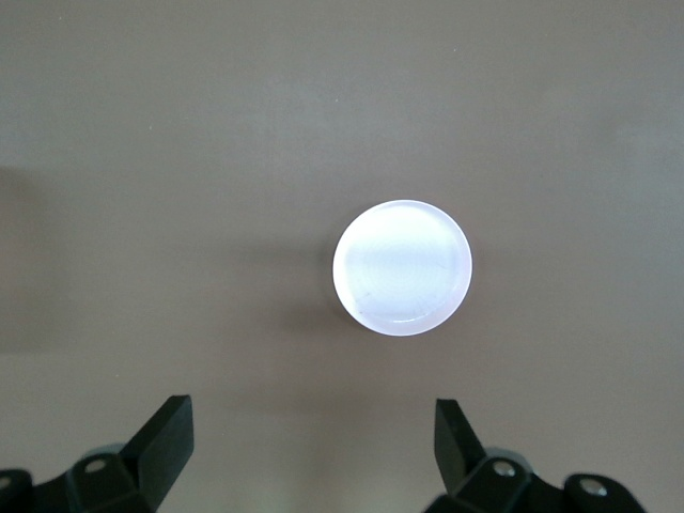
Distance between the point at 451,191 and the pale pink plate seen at 401,267 please
Answer in millimeters. Digits only.
Answer: 121
What's the distance from my viewpoint to the point at 148,274 (millimeters)? Digits only.
Answer: 564
Distance of the point at 611,80 from the lens (millimeters)? Digits only.
Answer: 530
Estimate how far the point at 450,247 lies from the point at 148,274 in the physical scene. Answer in millimeters. Digits only.
Answer: 413
